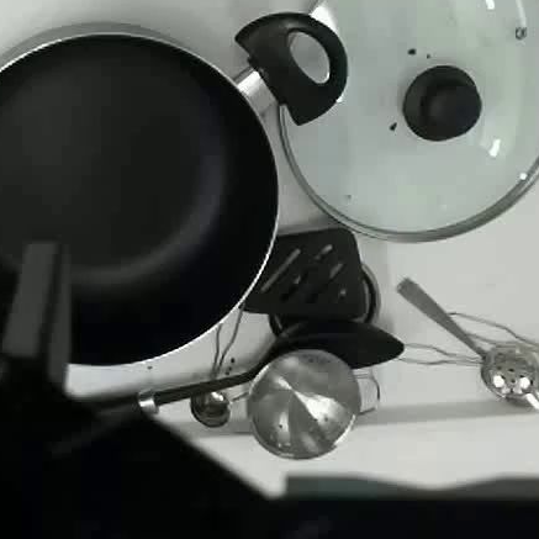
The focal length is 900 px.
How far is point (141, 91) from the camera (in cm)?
72.0
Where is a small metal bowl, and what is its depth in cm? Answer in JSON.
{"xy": [302, 401], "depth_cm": 77.3}
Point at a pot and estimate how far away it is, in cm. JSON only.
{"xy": [105, 158], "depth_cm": 73.4}
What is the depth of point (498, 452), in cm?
85.1
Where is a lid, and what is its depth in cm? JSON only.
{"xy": [422, 154], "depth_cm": 75.4}
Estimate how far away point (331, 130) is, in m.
0.74
